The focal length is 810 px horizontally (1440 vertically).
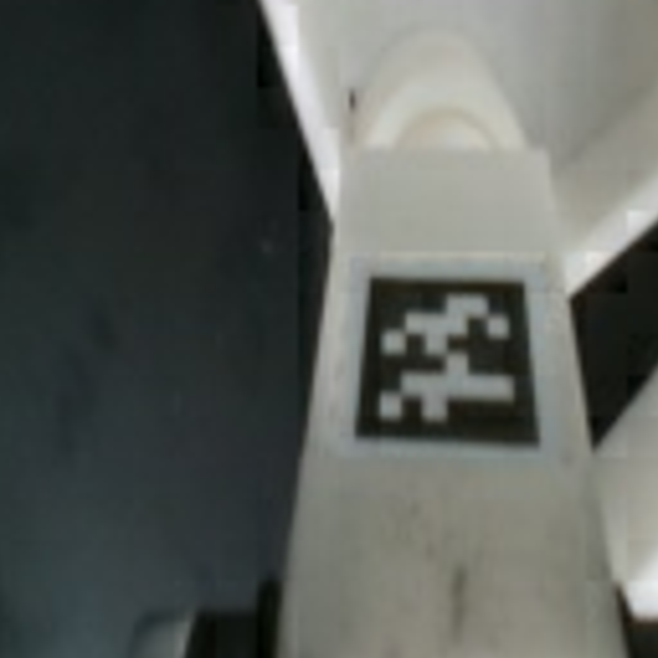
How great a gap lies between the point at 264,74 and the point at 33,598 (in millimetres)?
83

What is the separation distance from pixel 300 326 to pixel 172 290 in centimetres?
2.7

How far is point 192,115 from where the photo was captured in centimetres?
16.4

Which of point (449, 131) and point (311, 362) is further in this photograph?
point (311, 362)

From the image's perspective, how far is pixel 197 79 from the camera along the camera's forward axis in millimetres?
163

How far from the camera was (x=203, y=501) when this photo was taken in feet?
0.591

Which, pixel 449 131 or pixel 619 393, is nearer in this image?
pixel 449 131

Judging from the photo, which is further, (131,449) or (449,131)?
(131,449)

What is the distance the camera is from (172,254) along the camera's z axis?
17.0 centimetres

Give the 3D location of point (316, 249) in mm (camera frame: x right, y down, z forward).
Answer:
(-3, -9, 169)

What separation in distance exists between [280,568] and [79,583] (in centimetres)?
4.3

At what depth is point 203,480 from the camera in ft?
0.588

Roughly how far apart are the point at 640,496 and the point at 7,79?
0.133 meters

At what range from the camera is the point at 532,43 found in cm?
16.0

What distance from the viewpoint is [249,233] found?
169 millimetres

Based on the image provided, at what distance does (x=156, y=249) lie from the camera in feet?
0.556

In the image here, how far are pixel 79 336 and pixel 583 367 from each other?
0.351 feet

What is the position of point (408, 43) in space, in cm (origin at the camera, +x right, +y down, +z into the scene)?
(1.6, -3.2, 15.9)

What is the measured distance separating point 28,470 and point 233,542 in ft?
0.144

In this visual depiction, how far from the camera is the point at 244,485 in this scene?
7.06 inches

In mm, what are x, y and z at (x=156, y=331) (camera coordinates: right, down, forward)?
(-36, 0, 173)
